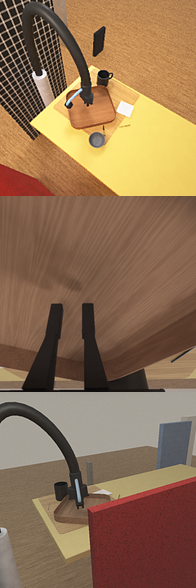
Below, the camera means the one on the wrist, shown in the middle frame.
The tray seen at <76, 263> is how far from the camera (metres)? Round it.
0.11
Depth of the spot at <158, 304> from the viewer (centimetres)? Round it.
14
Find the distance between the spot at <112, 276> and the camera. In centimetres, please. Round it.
11
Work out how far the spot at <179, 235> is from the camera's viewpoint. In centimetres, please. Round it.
9
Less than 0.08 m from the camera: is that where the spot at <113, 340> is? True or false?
false
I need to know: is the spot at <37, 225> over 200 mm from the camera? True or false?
false
